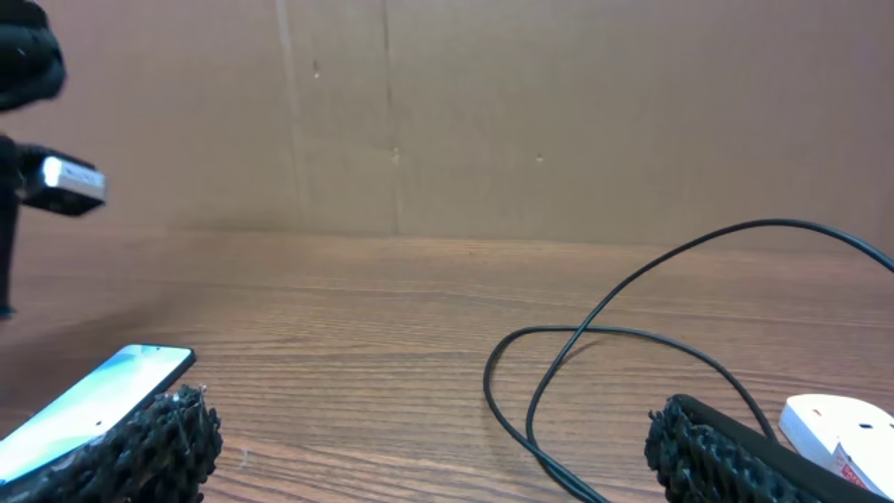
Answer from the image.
Side of the power strip @ (838, 428) with respect to the end effector: left or right?

Right

in gripper frame, up/down to the power strip @ (838, 428)?

Down: 0.152 meters

Tell me the along-axis distance from the gripper's tips to the power strip @ (838, 428).

0.144 meters

